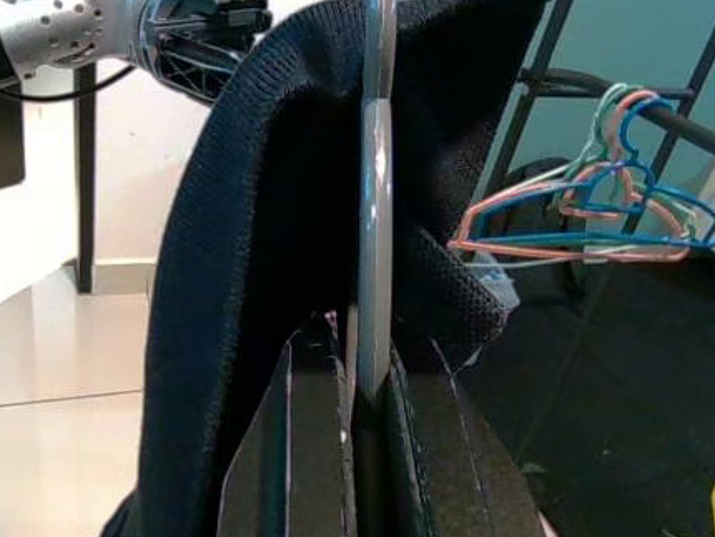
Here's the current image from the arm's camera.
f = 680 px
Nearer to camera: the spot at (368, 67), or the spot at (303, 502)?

the spot at (303, 502)

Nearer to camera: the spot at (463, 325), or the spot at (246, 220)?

the spot at (246, 220)

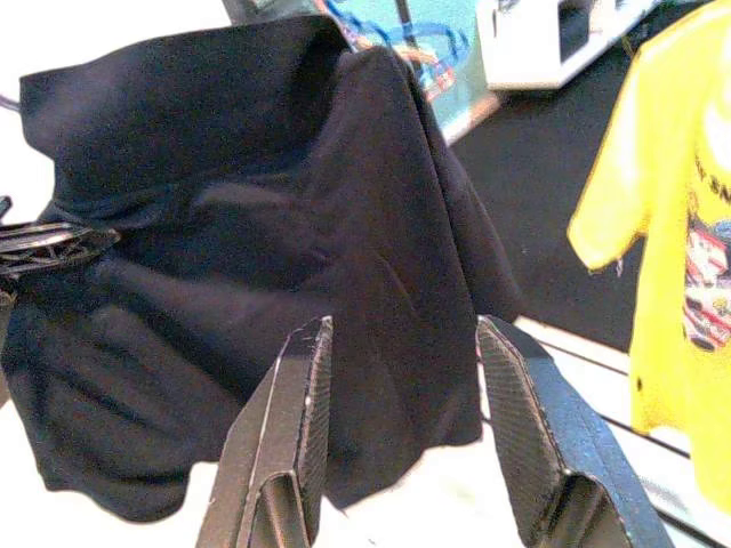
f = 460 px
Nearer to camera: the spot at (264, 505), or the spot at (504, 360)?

the spot at (264, 505)

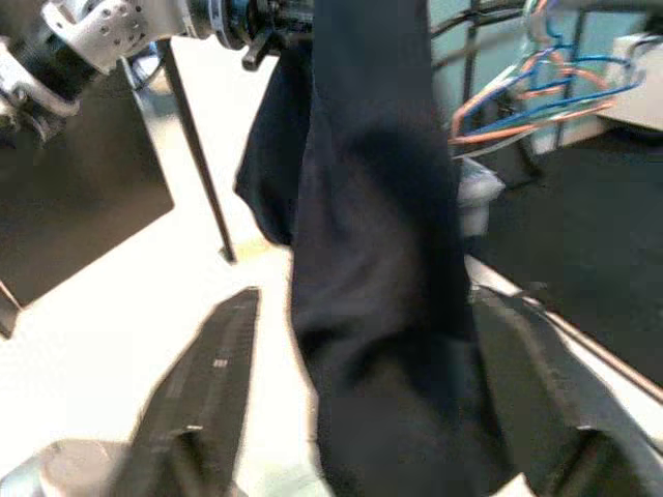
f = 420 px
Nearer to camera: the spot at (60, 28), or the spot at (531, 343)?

the spot at (531, 343)

